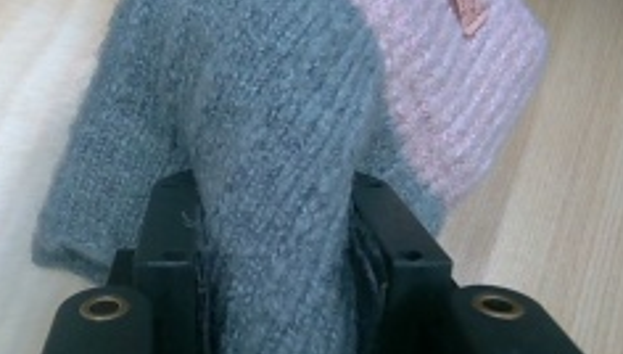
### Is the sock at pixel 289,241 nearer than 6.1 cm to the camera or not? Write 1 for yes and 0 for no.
0

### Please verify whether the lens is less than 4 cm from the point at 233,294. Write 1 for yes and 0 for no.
0

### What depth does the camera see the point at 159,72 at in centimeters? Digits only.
10.4

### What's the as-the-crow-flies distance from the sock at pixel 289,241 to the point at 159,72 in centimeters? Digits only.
4.2

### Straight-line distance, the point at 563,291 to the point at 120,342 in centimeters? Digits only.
16.4

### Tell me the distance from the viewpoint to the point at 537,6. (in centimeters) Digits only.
24.0

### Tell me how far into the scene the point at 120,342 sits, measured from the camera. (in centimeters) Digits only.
6.5

